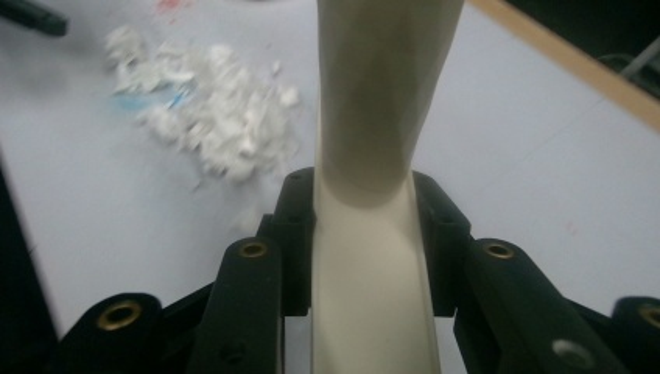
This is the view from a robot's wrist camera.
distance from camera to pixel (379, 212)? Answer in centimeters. 9.1 cm
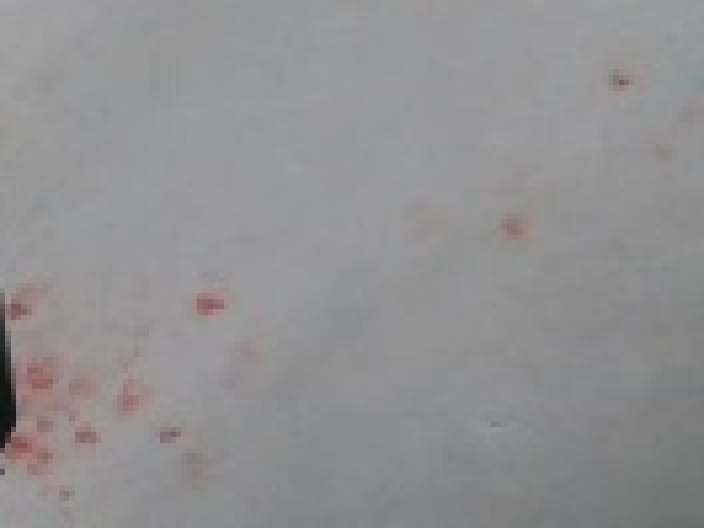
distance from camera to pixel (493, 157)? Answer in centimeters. 17.2 cm
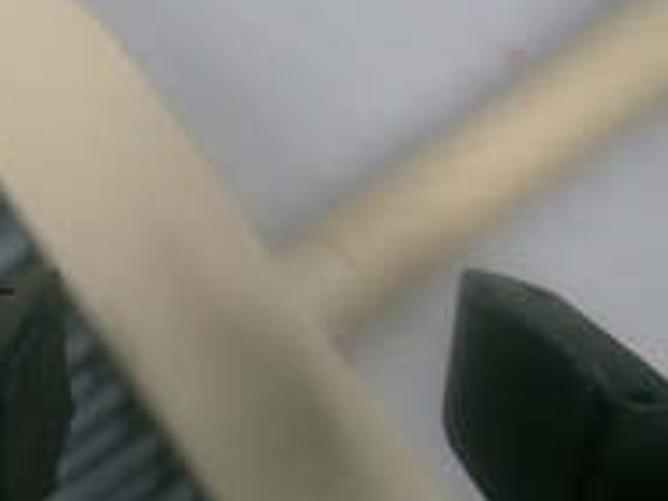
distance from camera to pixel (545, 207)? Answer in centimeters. 18.9 cm
